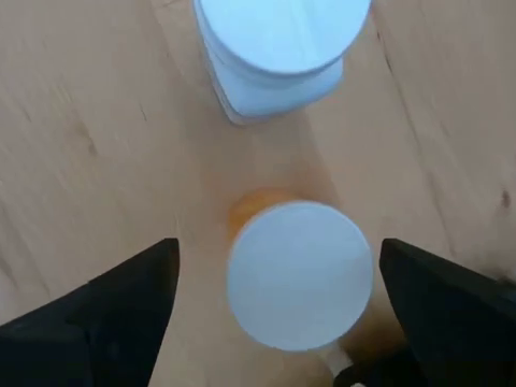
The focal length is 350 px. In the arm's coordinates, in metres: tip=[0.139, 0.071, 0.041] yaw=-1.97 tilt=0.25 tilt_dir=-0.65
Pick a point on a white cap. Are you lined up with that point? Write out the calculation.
White cap: at (299, 273)
Going straight down, the gripper lands at: (288, 249)
Gap right in the image ≈ 0.001 m
Gap up in the image ≈ -0.003 m
Image right, in the arm's axes = (cos(yaw), sin(yaw)) = (cos(-1.97), sin(-1.97)) = (-0.389, -0.921)
Image up, in the arm's axes = (-sin(yaw), cos(yaw)) = (0.921, -0.389)
Move = gap right × image right + gap up × image up = 0.001 × (-0.389, -0.921) + (-0.003) × (0.921, -0.389) = (-0.003, 0.000) m
New position = tip + move = (0.139, 0.071) + (-0.003, 0.000) = (0.136, 0.071) m
Length of the move = √((-0.003)² + 0.000²) = 0.003 m
Lined up (within 0.02 m)? 0.003 < 0.02, so yes
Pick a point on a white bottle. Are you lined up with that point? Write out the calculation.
White bottle: at (284, 54)
Going straight down, the gripper lands at: (288, 249)
Gap right in the image ≈ -0.007 m
Gap up in the image ≈ 0.052 m
Image right, in the arm's axes = (cos(yaw), sin(yaw)) = (cos(-1.97), sin(-1.97)) = (-0.389, -0.921)
Image up, in the arm's axes = (-sin(yaw), cos(yaw)) = (0.921, -0.389)
Move = gap right × image right + gap up × image up = -0.007 × (-0.389, -0.921) + 0.052 × (0.921, -0.389) = (0.051, -0.014) m
New position = tip + move = (0.139, 0.071) + (0.051, -0.014) = (0.190, 0.057) m
Length of the move = √(0.051² + (-0.014)²) = 0.053 m
Lined up (within 0.02 m)? 0.053 ≥ 0.02, so no
